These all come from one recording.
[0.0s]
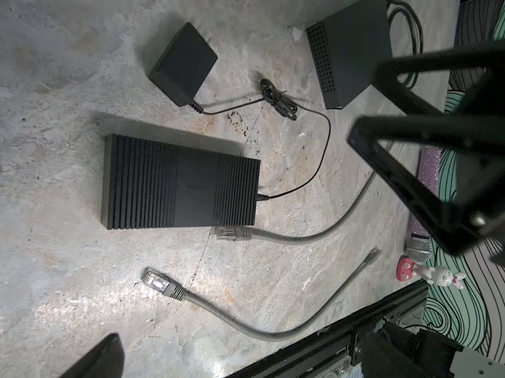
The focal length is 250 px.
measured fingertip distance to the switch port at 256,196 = 0.177 metres
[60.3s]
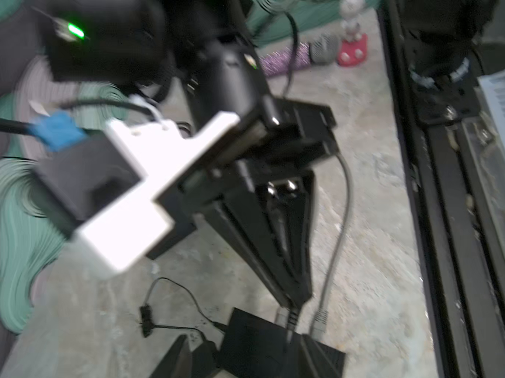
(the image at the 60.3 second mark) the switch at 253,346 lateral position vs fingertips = right 0.016 metres
